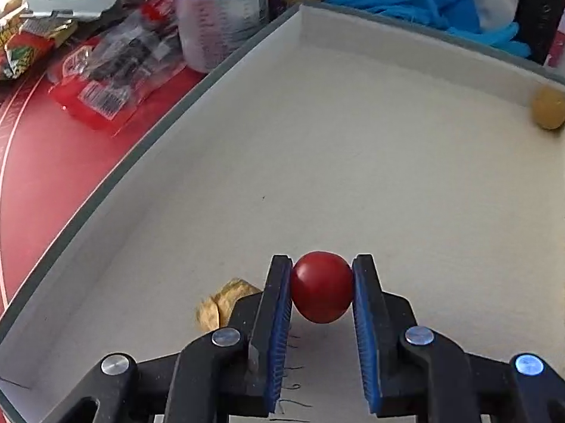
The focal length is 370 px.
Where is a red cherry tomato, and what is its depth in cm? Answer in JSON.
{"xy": [320, 283], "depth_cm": 10.6}
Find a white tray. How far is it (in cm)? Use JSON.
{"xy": [347, 132], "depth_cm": 20.1}
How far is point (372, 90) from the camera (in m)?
0.23
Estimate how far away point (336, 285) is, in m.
0.11
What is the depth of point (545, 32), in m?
0.24
